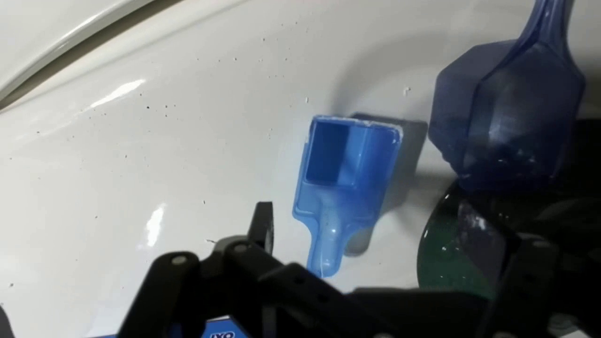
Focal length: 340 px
How far away does the spot at pixel (157, 131) sit from the point where this was shot (centimetres)? approx. 25.7 cm
How far away does the spot at pixel (45, 249) sit from the point where this was shot (centimetres)? approx. 29.1 cm
How far away does the spot at pixel (350, 87) sit from the point where this was shot (centimetres)? approx. 25.4 cm
How far away does the spot at pixel (241, 104) sit from the point where this was shot (centimetres)? approx. 25.4 cm
